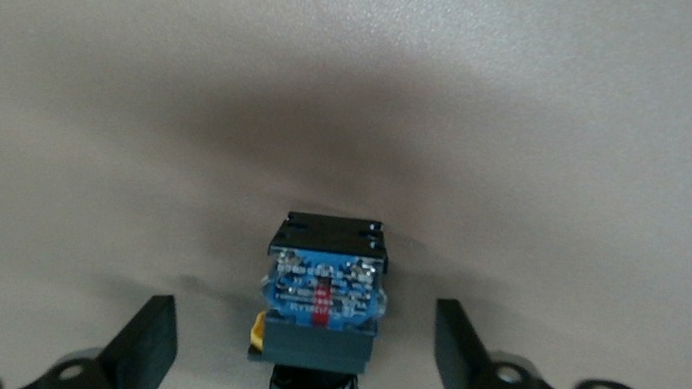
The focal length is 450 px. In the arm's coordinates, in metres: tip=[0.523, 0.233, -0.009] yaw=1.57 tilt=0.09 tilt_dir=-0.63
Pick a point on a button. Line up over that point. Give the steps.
Button: at (320, 302)
Going straight down, the gripper lands at: (310, 311)
Offset right in the picture: about 0.007 m
Offset up in the picture: about 0.021 m
Picture right, in the arm's axes = (cos(yaw), sin(yaw)) = (cos(1.57), sin(1.57)) = (0.001, 1.000)
Picture up, in the arm's axes = (-sin(yaw), cos(yaw)) = (-1.000, 0.001)
Move = offset right * picture right + offset up * picture up = 0.007 * (0.001, 1.000) + 0.021 * (-1.000, 0.001) = (-0.021, 0.007) m
Target = tip + move = (0.523, 0.233) + (-0.021, 0.007) = (0.502, 0.240) m
Length of the move = sqrt((-0.021)^2 + 0.007^2) = 0.022 m
Lined up already (within 0.02 m)? 0.022 >= 0.02, so no
